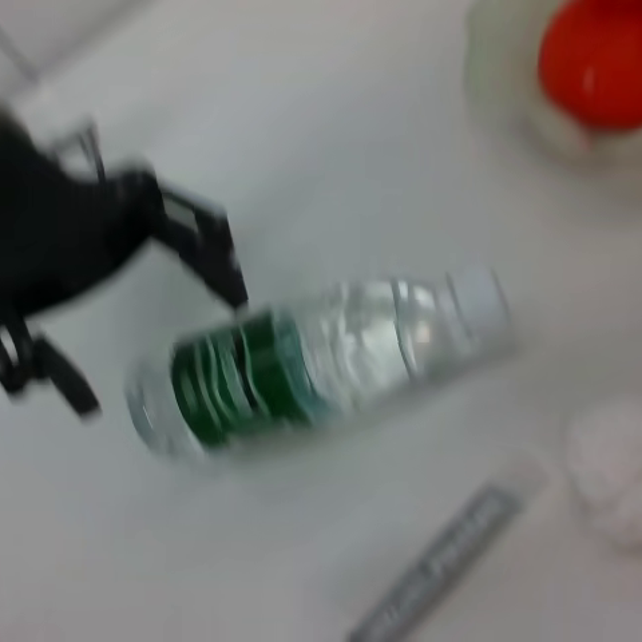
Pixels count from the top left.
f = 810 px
(1) In this image, is the bottle narrower than 10 centimetres? Write 1 for yes and 0 for no.
Solution: 1
(2) Next: overall length of the bottle.
Solution: around 18 centimetres
(3) For a two-finger grasp, how wide is the white cap at [479, 297]?
Solution: That'd be about 2 centimetres.
(4) How far does the bottle lie from the point of view of this shot?
Solution: About 36 centimetres.
